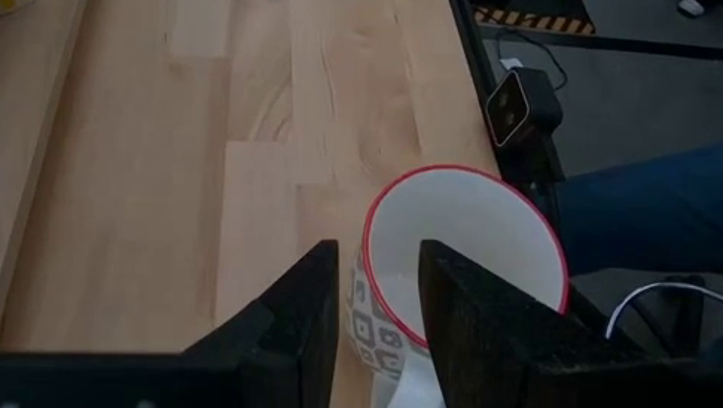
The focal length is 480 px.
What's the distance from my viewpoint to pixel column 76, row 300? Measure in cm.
25.8 centimetres
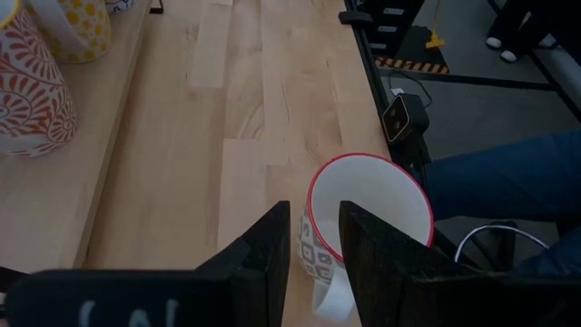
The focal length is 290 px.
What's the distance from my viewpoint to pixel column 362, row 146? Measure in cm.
35.5 centimetres
